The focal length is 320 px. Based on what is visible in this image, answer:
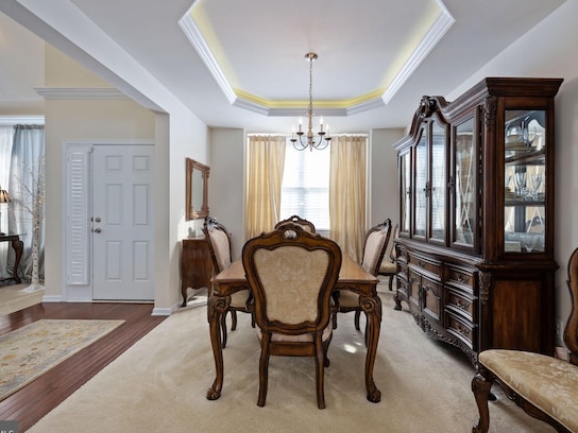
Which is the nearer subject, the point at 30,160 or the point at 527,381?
the point at 527,381

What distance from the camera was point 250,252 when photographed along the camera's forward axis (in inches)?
69.1

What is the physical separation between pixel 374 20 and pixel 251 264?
216cm

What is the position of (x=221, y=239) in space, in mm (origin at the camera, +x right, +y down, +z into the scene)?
(-599, 203, 2797)

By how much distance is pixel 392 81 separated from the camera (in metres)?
3.60

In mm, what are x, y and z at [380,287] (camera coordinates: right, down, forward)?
(1378, 1063, 4776)

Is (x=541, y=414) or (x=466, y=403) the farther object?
(x=466, y=403)

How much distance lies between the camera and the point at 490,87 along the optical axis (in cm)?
204

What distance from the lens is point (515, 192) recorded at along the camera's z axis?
2134 millimetres

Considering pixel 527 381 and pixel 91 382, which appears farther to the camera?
pixel 91 382

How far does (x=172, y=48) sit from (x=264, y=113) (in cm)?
185

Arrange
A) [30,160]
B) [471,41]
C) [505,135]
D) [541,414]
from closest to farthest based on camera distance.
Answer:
[541,414] → [505,135] → [471,41] → [30,160]

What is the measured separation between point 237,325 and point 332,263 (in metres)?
1.87

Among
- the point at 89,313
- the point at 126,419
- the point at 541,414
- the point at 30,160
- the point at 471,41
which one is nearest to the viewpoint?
the point at 541,414

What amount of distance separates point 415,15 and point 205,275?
3363mm

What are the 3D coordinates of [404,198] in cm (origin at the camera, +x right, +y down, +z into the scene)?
(131, -20, 364)

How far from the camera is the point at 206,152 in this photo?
4.98 m

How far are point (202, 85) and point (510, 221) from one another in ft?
9.85

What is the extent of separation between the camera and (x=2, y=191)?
4692 millimetres

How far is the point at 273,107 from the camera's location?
4.35m

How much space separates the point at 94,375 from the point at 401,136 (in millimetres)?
4792

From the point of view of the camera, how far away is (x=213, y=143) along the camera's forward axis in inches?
201

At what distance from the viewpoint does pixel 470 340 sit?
7.10 ft
